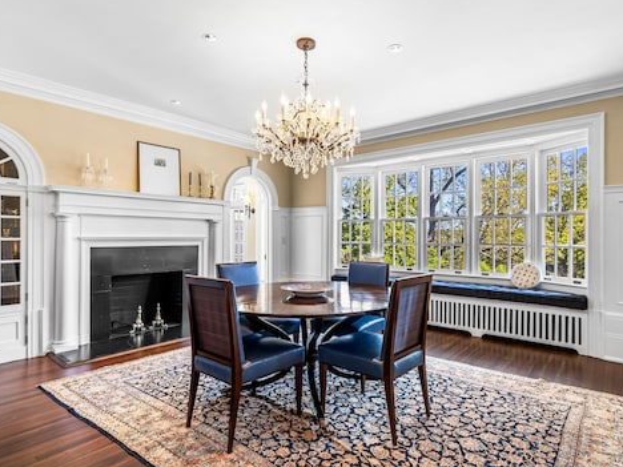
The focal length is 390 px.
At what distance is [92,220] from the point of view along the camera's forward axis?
13.7 ft

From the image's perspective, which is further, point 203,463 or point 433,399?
point 433,399

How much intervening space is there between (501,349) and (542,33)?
3025 millimetres

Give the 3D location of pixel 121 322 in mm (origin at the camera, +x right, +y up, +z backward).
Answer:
(-2286, -1080, -4716)

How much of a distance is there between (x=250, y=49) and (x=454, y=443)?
313 cm

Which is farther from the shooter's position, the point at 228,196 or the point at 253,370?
the point at 228,196

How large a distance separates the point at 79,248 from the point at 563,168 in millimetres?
5360

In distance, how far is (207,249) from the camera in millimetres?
5244

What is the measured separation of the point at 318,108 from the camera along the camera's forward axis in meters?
2.93

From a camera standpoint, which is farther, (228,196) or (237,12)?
(228,196)

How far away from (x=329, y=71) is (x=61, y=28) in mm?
2077

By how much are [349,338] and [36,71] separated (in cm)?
368

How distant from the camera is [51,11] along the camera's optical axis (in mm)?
2621

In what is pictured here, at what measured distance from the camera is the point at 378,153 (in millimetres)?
5551

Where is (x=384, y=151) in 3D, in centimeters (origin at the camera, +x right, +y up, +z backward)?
(105, 118, -550)

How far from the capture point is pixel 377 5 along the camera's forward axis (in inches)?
97.4

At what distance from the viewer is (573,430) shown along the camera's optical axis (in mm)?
2349

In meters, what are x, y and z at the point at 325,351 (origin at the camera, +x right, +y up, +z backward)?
(0.10, -0.79, -2.57)

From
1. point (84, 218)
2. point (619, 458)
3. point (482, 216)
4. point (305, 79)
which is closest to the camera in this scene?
point (619, 458)

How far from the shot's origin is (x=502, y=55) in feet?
10.3

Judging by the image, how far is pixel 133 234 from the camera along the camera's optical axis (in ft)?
14.7

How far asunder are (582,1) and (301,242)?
4.73 metres

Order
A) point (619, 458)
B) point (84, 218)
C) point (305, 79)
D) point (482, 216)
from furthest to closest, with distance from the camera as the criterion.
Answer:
point (482, 216), point (84, 218), point (305, 79), point (619, 458)
